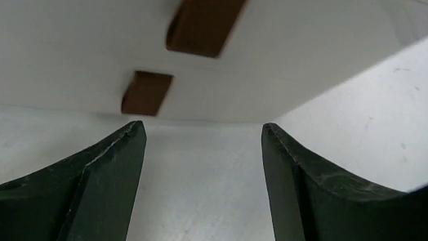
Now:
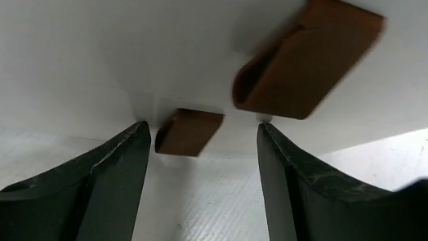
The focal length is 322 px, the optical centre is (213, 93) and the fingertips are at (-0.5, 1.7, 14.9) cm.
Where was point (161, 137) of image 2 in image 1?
[125, 99]
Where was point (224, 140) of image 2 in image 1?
[179, 102]
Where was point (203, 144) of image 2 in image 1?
[159, 102]
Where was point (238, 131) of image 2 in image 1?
[189, 94]
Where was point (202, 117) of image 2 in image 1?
[155, 78]
